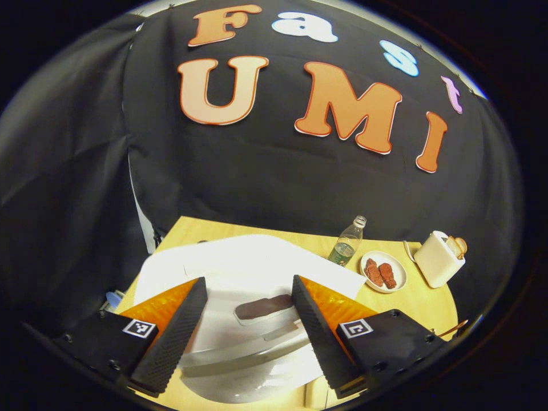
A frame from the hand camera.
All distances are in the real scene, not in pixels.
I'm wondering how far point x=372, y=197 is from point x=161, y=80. roughly 96.2 centimetres
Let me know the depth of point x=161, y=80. roughly 43.7 centimetres
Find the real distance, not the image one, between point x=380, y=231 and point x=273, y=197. roughly 51.1 centimetres
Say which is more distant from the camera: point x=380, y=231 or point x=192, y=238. point x=380, y=231
